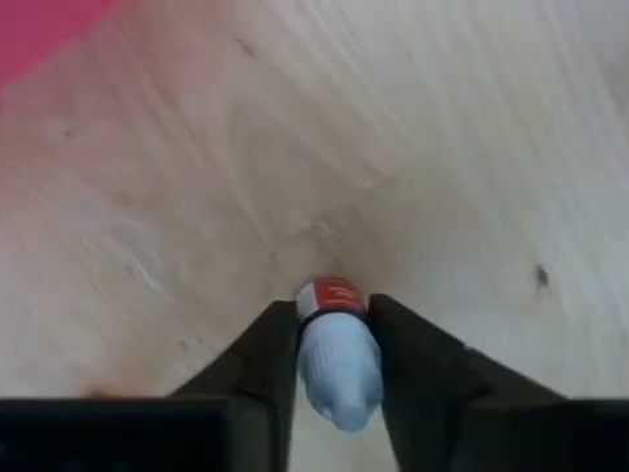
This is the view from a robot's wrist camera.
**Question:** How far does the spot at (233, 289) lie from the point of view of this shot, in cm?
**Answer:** 11.8 centimeters

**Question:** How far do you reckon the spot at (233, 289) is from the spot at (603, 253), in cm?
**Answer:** 10.3 centimeters

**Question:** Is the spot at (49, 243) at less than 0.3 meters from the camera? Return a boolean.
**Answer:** true

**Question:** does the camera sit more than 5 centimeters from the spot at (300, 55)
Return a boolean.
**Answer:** true

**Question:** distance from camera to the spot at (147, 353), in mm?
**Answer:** 122 millimeters

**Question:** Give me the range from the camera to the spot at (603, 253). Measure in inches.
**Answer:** 4.8 inches

